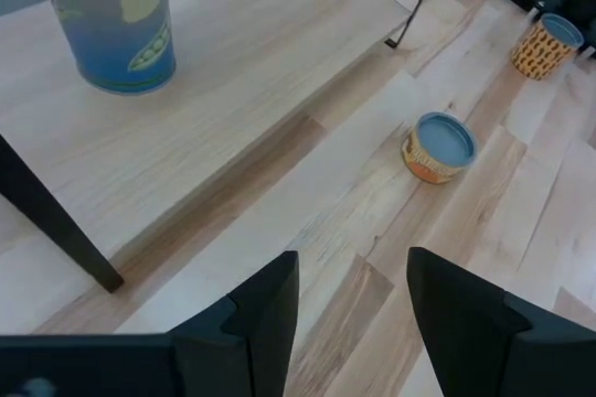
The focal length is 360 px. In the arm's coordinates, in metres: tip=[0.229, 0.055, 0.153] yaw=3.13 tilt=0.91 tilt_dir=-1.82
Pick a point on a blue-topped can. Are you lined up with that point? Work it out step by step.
Blue-topped can: at (118, 29)
Going straight down, the gripper lands at: (264, 345)
Error right in the image ≈ -0.117 m
Error up in the image ≈ 0.158 m
Image right, in the arm's axes = (cos(yaw), sin(yaw)) = (cos(3.13), sin(3.13)) = (-1.000, 0.012)
Image up, in the arm's axes = (-sin(yaw), cos(yaw)) = (-0.012, -1.000)
Move = error right · image right + error up · image up = -0.117 · (-1.000, 0.012) + 0.158 · (-0.012, -1.000) = (0.115, -0.159) m
New position = tip + move = (0.229, 0.055) + (0.115, -0.159) = (0.344, -0.104) m
Distance to move = √(0.115² + (-0.159)²) = 0.196 m
Lined up (within 0.02 m)? 0.196 ≥ 0.02, so no
